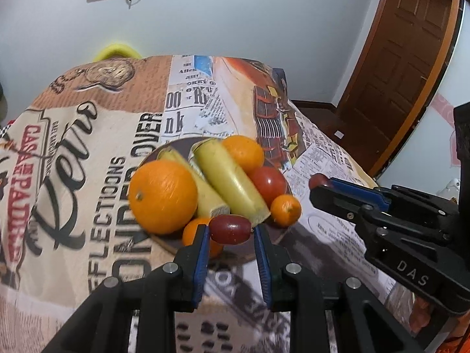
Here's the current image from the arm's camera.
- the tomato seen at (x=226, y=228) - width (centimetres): 2.5
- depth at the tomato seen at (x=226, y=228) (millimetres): 116
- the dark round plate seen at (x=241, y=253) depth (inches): 7.3
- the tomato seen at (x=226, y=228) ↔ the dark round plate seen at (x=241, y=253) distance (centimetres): 8.3
